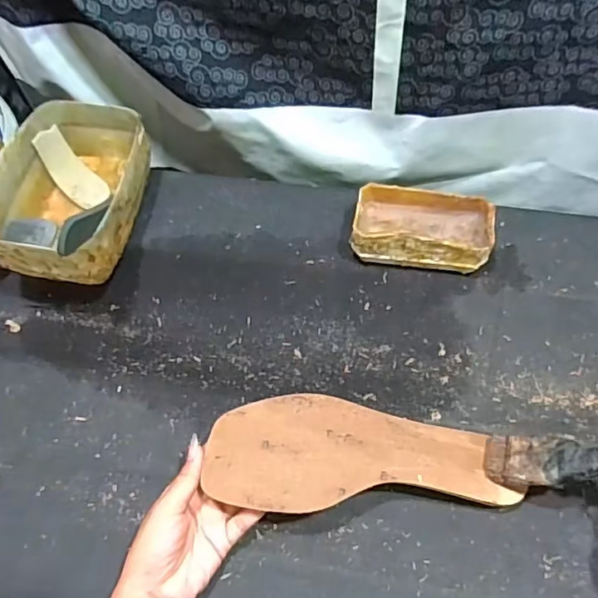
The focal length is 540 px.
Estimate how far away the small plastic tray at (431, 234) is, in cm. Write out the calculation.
Opposite edges: (352, 222), (495, 239)
Physical size ≈ 13.6 cm
Apparent size = √((495 - 352)² + (239 - 222)²) = 144 px
Distance = focal length · physical size / apparent size = 540 · 13.6 / 144 = 51.0 cm
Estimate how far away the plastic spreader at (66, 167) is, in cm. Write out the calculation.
Opposite edges: (37, 134), (99, 205)
Physical size ≈ 9.7 cm
Apparent size = √((99 - 37)² + (205 - 134)²) = 94 px
Distance = focal length · physical size / apparent size = 540 · 9.7 / 94 = 55.7 cm
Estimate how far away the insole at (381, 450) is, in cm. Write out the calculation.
Opposite edges: (202, 489), (522, 491)
Physical size ≈ 23.8 cm
Apparent size = √((522 - 202)² + (491 - 489)²) = 320 px
Distance = focal length · physical size / apparent size = 540 · 23.8 / 320 = 40.2 cm
